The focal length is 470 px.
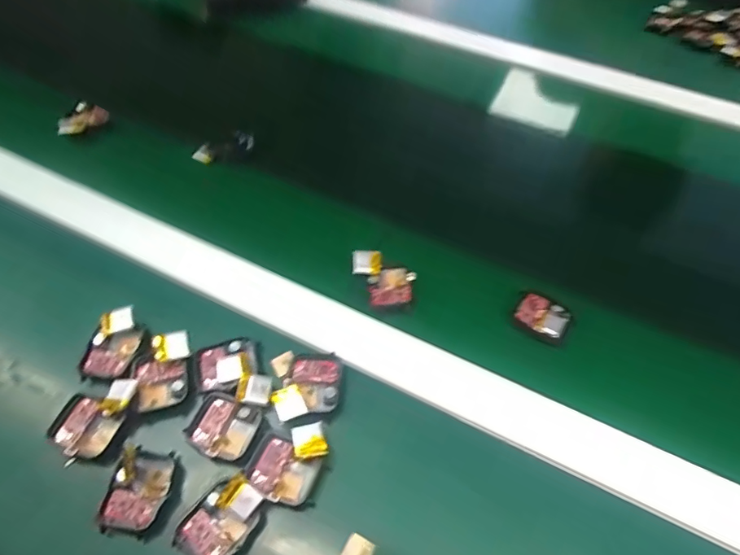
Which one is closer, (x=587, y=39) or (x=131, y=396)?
(x=131, y=396)

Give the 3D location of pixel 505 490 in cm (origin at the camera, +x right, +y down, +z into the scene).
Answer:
(14.3, 22.4, 48.9)

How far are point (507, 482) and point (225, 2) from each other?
2.106 ft

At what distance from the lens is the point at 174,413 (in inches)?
12.65

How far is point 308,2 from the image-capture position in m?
0.65

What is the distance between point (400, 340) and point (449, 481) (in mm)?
156

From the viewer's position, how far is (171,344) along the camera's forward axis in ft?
1.07

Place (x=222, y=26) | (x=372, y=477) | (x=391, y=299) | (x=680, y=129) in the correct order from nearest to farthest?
(x=391, y=299), (x=372, y=477), (x=222, y=26), (x=680, y=129)

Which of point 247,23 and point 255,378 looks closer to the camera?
point 255,378

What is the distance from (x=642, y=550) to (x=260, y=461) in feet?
1.26

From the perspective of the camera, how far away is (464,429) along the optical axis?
0.50 m

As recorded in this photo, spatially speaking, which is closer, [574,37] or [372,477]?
[372,477]

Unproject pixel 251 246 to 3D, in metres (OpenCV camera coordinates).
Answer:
(-0.183, -0.047, 0.731)

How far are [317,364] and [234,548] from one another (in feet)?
0.39

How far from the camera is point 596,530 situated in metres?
0.46

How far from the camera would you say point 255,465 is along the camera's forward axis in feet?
0.97

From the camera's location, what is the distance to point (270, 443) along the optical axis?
11.86 inches

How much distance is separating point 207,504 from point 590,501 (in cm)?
38.0

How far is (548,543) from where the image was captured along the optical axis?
1.533 feet

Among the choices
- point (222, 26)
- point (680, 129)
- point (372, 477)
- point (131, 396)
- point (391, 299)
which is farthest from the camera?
point (680, 129)

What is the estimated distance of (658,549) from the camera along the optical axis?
42.9cm

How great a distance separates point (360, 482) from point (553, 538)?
0.20 meters

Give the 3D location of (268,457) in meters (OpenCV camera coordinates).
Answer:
(-0.064, 0.114, 0.298)
